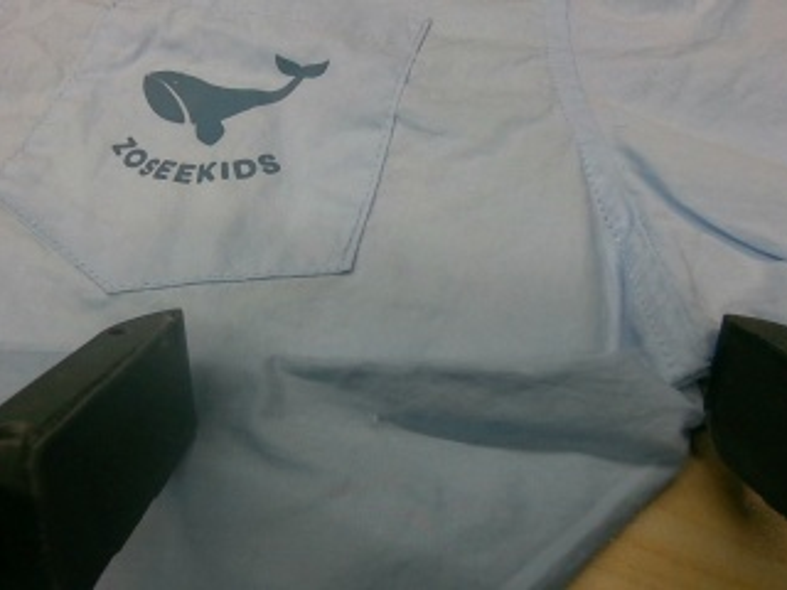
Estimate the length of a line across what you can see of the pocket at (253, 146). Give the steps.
True size ≈ 11.6 cm
Opposite edges: (25, 146), (387, 146)
Size in pixels = 387 − 25 = 362 px
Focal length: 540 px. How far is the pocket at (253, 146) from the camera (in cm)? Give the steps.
Distance from the camera = focal length × true size / size in pixels = 540 × 11.6 / 362 = 17.3 cm
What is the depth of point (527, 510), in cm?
9.1
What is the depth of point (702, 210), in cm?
13.3
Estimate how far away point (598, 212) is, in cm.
13.7
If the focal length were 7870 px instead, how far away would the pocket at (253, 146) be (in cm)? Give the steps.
Distance from the camera = focal length × true size / size in pixels = 7870 × 11.6 / 362 = 252.2 cm
